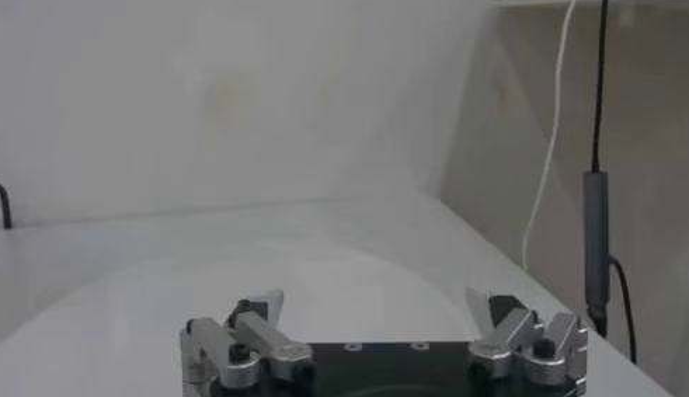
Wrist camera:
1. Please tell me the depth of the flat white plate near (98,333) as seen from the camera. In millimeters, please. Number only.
334
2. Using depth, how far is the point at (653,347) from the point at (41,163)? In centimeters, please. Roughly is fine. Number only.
101
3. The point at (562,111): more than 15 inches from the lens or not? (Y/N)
Y
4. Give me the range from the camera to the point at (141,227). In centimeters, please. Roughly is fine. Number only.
52
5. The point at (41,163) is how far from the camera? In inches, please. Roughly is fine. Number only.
20
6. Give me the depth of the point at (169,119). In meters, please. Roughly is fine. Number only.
0.53
